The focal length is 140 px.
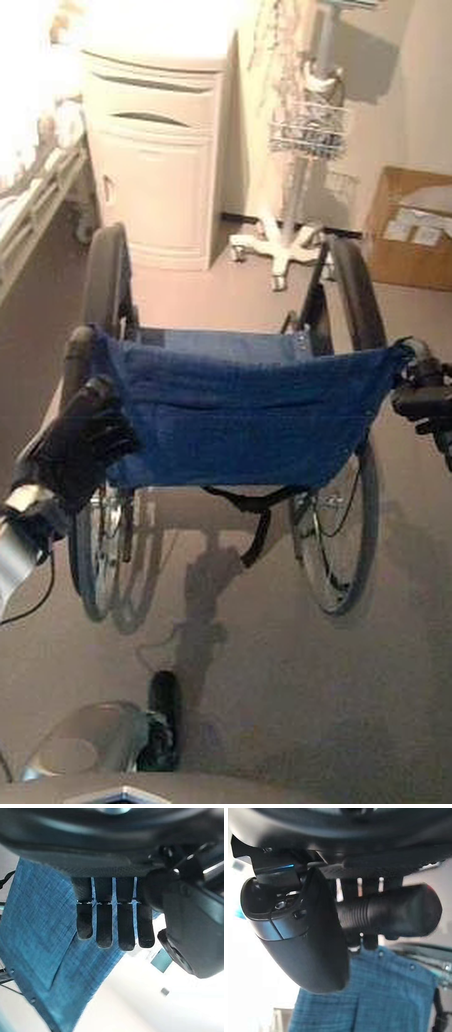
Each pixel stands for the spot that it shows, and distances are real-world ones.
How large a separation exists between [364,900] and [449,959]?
0.875 feet

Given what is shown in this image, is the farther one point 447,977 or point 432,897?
point 447,977

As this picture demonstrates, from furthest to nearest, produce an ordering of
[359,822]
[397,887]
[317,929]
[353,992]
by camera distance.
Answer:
[353,992] → [397,887] → [317,929] → [359,822]

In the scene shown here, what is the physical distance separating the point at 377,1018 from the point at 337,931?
0.185 m

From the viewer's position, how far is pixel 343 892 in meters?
0.107

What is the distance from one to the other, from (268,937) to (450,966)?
1.055 feet

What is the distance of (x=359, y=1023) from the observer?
0.182 m

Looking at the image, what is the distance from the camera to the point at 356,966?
20.4 cm

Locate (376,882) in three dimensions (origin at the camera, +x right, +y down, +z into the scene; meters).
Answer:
(0.027, -0.027, 0.102)

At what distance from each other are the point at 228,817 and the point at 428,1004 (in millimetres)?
304

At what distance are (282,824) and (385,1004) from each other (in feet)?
0.777

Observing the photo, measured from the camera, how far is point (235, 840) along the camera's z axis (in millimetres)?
57

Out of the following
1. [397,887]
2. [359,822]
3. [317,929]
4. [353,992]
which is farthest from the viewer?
[353,992]

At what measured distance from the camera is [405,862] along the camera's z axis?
0.055 m

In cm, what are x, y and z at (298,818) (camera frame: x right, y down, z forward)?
(-1.0, -2.6, 3.8)

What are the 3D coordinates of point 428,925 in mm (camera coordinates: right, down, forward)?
(50, 3, 75)

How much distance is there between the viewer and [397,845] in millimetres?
48

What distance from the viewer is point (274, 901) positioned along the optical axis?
6.1cm

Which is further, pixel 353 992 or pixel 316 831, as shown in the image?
pixel 353 992

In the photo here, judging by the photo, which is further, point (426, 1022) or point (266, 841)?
point (426, 1022)

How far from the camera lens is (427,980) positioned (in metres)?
0.234

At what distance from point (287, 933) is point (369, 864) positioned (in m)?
0.042

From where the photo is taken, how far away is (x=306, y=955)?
65 millimetres
